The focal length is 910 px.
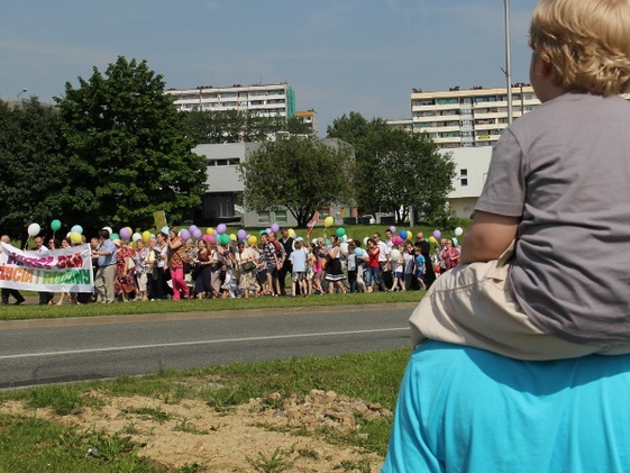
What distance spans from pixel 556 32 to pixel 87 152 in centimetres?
6528

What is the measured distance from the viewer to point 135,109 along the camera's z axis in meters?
65.5

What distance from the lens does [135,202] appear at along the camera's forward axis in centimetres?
6509

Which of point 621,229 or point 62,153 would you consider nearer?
point 621,229

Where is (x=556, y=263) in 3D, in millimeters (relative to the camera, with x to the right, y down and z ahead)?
(518, 58, 1952)

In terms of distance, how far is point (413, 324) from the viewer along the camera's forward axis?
2134 millimetres

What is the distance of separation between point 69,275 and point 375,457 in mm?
17472

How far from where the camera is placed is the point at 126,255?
78.1 feet

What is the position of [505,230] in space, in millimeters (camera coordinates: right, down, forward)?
(430, -13, 2050)

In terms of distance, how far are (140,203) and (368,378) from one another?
190 feet

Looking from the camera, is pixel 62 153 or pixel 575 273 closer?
pixel 575 273

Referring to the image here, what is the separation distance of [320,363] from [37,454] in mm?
4137

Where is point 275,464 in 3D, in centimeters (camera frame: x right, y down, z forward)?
(-23, 136, 544)

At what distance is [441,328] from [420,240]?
25067 mm

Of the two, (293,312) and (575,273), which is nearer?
(575,273)

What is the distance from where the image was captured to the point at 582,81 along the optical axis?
2067 mm

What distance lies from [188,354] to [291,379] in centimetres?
388

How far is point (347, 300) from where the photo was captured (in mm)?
20592

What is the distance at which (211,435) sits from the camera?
6117 mm

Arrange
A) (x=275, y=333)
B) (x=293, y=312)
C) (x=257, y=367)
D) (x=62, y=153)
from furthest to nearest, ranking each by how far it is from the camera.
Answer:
1. (x=62, y=153)
2. (x=293, y=312)
3. (x=275, y=333)
4. (x=257, y=367)

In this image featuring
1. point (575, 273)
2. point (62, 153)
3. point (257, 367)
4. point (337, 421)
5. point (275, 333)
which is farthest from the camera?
point (62, 153)

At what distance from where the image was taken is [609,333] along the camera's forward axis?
1.92 metres

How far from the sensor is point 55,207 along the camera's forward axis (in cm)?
6374
